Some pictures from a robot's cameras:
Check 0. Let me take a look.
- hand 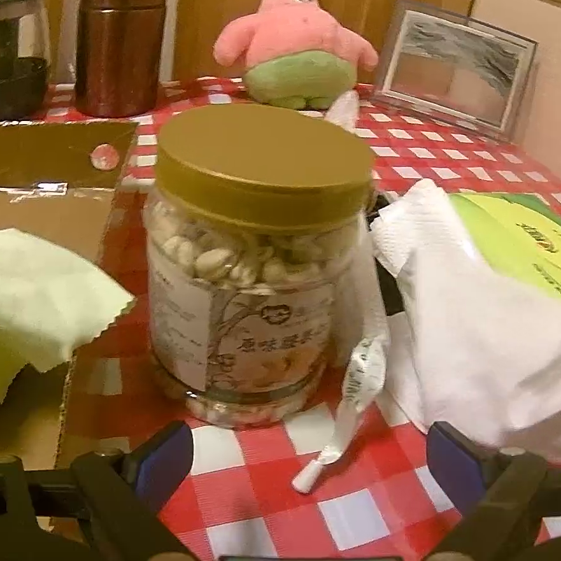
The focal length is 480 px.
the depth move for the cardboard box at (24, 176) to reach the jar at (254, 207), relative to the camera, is closer
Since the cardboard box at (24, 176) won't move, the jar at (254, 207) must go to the left in the image to meet it.
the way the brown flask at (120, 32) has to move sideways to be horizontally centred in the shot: right.
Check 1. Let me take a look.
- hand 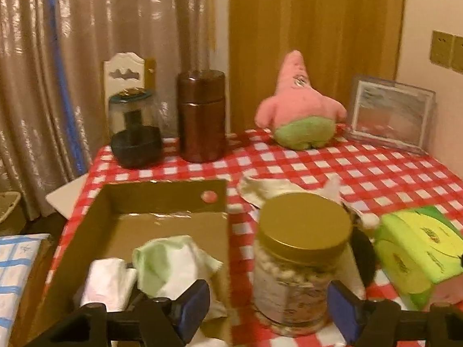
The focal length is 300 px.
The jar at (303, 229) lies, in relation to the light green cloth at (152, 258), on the right side of it in the image.
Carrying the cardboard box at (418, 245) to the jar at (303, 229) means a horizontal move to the left in the frame.
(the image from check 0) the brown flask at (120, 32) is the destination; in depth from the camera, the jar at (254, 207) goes farther
